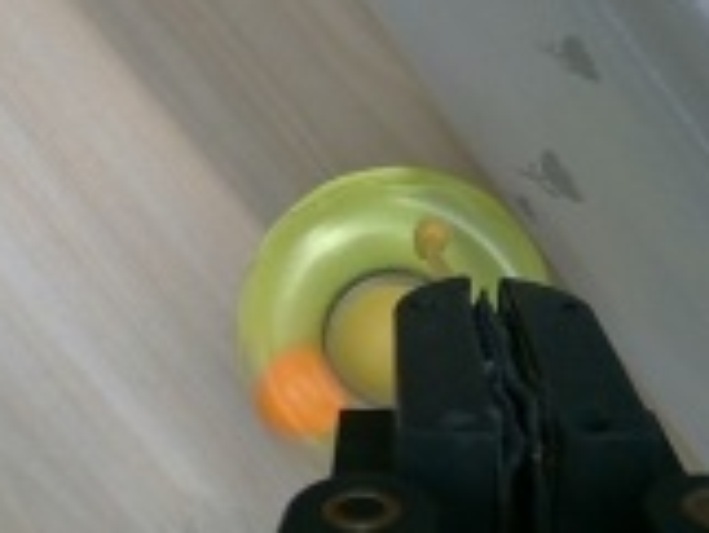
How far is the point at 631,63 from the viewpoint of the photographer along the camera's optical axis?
190mm

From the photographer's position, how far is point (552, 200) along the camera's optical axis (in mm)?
297

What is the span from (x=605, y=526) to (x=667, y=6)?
116mm

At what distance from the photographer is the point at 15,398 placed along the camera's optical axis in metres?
0.353

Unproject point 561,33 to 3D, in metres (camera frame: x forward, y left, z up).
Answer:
(0.208, -0.045, 0.050)

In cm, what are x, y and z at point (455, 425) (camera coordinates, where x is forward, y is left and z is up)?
(8.3, -0.9, -1.4)

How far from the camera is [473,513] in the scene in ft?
0.271

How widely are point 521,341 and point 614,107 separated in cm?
11.9

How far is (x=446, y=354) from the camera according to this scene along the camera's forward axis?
9.9cm

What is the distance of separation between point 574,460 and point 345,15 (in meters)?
0.299

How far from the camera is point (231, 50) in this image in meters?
0.355

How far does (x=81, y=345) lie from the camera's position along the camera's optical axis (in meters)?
0.354

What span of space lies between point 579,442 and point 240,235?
0.284 metres

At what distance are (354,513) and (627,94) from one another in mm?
149

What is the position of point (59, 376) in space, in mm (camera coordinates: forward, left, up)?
(353, 107, -41)

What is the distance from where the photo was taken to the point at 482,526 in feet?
0.271

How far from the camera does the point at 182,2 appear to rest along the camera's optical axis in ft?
1.164

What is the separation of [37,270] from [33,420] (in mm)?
55
